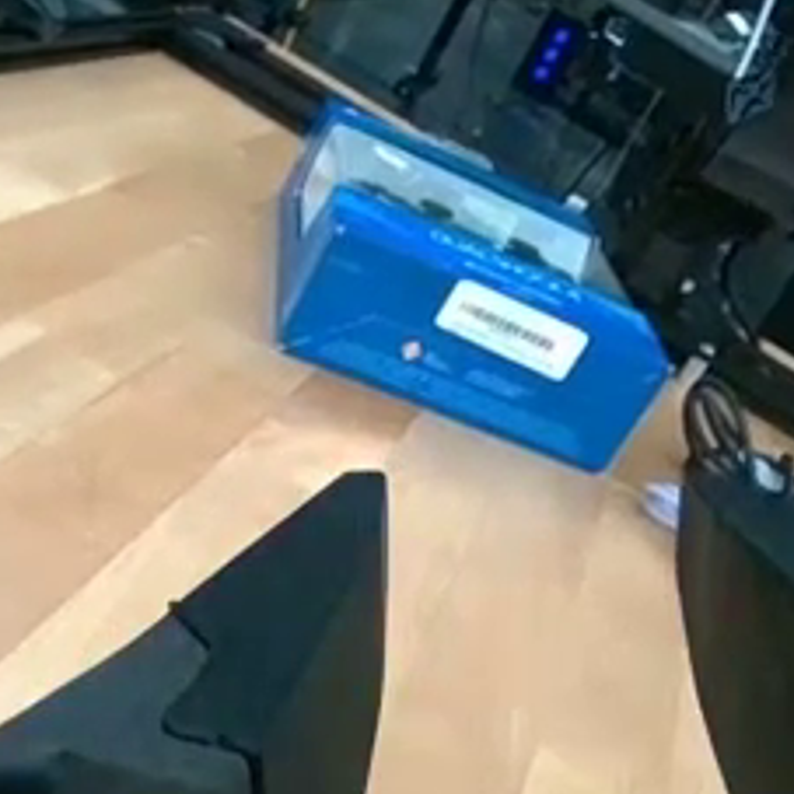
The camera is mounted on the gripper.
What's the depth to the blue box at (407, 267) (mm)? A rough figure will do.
Approximately 489 mm.
